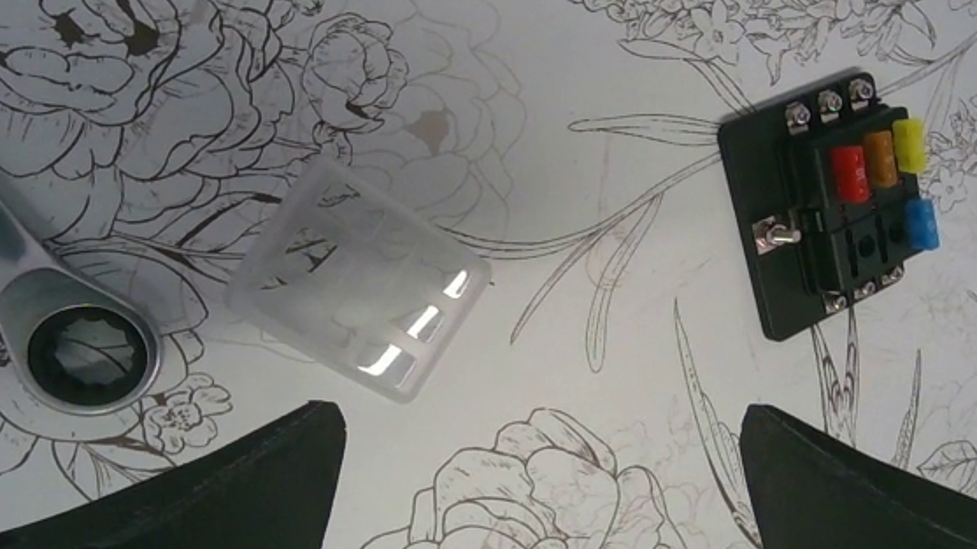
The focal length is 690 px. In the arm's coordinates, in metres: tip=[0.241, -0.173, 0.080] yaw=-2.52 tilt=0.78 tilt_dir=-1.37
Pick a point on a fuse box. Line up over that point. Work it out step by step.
Fuse box: pixel (837, 220)
Spot straight below the gripper: (438, 349)
Offset right in the picture ≈ 0.141 m
Offset up in the picture ≈ 0.040 m
Picture right, in the arm's axes = (cos(yaw), sin(yaw)) = (cos(-2.52), sin(-2.52)) = (-0.813, -0.582)
Picture up, in the arm's axes = (-sin(yaw), cos(yaw)) = (0.582, -0.813)
Move = offset right · picture right + offset up · picture up = 0.141 · (-0.813, -0.582) + 0.040 · (0.582, -0.813) = (-0.091, -0.115) m
Target = tip + move = (0.241, -0.173) + (-0.091, -0.115) = (0.150, -0.288) m
Length of the move = √((-0.091)² + (-0.115)²) = 0.147 m
Lined up before the move (within 0.02 m)? 0.147 ≥ 0.02, so no
